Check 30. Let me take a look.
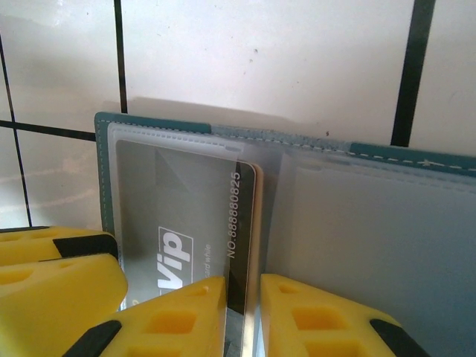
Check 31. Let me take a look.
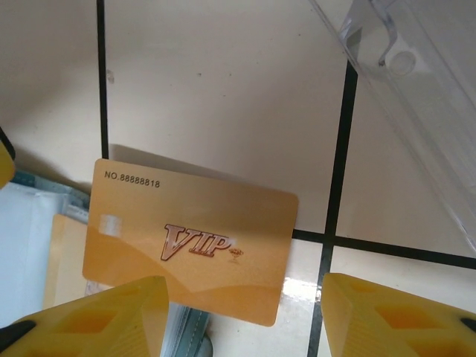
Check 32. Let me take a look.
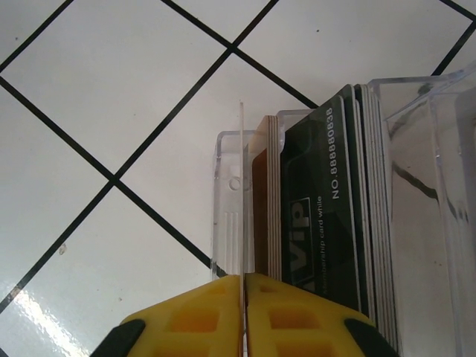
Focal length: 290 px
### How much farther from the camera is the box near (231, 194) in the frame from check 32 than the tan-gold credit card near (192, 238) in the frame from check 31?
35 millimetres

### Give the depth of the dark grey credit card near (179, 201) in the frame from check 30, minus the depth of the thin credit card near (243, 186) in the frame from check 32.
-57 millimetres

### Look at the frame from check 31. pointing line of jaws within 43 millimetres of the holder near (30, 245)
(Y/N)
N

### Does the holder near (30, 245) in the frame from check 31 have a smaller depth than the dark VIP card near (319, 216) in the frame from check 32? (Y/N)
N

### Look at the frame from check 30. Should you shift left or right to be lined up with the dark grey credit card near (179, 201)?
left

